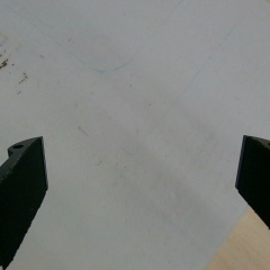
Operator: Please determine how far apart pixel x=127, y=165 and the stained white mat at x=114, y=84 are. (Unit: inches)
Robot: 3.7 in
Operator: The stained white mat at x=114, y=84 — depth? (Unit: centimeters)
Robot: 28.0 cm
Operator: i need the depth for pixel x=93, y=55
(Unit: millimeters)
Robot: 289 mm
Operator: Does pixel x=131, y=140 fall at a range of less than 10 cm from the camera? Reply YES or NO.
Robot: NO
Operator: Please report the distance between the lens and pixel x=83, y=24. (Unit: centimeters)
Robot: 29.8 cm
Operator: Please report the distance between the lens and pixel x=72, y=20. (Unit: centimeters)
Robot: 29.9 cm
